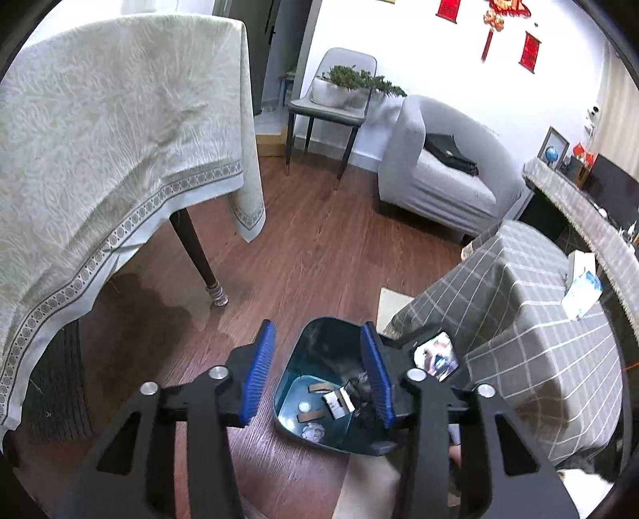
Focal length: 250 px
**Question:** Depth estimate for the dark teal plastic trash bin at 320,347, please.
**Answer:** about 518 millimeters

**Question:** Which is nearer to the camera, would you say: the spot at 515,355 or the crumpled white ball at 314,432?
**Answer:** the spot at 515,355

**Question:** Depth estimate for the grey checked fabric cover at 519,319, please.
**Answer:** about 204 millimeters

